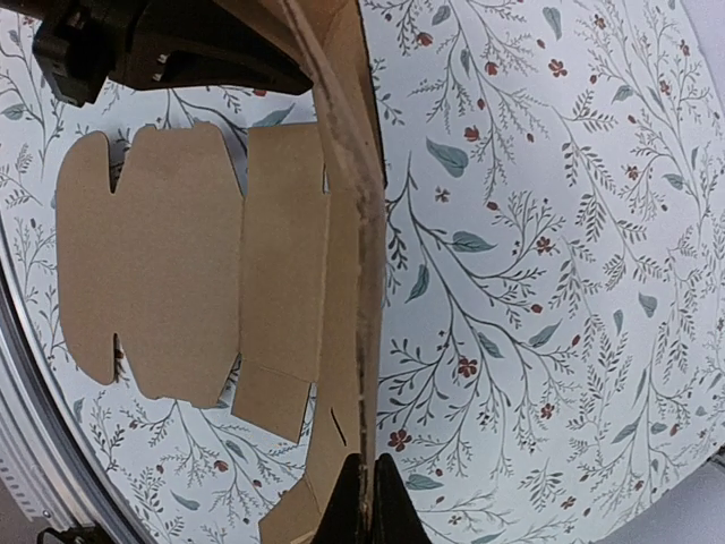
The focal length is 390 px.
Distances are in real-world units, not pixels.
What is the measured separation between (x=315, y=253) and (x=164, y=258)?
0.346 feet

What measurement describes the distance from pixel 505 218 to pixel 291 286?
6.08 inches

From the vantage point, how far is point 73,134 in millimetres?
224

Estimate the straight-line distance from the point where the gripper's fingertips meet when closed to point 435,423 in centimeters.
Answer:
19.9

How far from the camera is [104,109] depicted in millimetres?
225

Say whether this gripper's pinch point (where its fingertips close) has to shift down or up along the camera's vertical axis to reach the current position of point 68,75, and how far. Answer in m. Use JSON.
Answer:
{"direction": "up", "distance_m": 0.116}

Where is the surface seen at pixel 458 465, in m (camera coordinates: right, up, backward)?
(0.076, -0.159, -0.282)

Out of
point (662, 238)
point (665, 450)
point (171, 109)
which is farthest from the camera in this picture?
point (665, 450)

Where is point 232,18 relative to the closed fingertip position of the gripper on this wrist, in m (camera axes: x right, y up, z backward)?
(-0.046, 0.139, -0.015)

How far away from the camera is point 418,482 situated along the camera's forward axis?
28.0 cm

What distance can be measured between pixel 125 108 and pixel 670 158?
0.46 meters

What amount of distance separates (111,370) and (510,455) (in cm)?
32.9

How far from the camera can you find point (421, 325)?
264 mm

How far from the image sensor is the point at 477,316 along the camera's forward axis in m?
0.27

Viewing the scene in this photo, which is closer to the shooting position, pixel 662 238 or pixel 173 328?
pixel 173 328

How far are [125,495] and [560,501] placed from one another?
0.41 m

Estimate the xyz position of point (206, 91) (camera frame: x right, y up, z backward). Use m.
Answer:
(-0.109, 0.123, -0.232)

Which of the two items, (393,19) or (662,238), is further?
(662,238)

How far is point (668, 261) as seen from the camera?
0.28 metres

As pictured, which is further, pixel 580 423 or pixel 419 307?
pixel 580 423

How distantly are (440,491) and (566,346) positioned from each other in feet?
0.52

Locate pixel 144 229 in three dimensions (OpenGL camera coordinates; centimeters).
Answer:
(-15.0, 2.8, -23.4)

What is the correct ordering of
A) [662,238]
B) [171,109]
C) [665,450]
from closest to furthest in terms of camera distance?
[171,109], [662,238], [665,450]

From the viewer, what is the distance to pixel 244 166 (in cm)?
23.9

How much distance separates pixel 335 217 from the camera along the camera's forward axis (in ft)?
0.74

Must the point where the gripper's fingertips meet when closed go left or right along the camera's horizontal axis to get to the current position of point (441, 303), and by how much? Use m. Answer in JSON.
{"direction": "right", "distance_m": 0.052}

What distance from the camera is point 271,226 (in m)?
0.23
